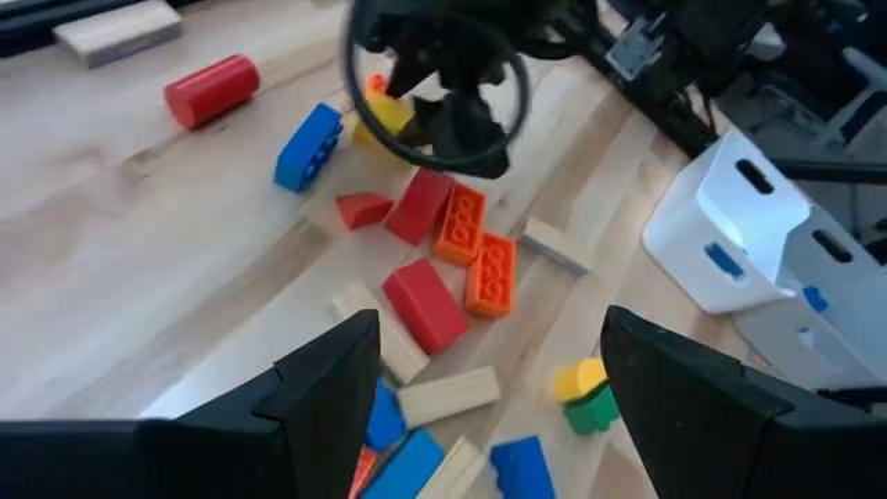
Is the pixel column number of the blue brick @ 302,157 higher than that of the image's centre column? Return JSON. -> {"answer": "no"}
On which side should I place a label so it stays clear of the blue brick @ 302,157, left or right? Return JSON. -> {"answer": "right"}
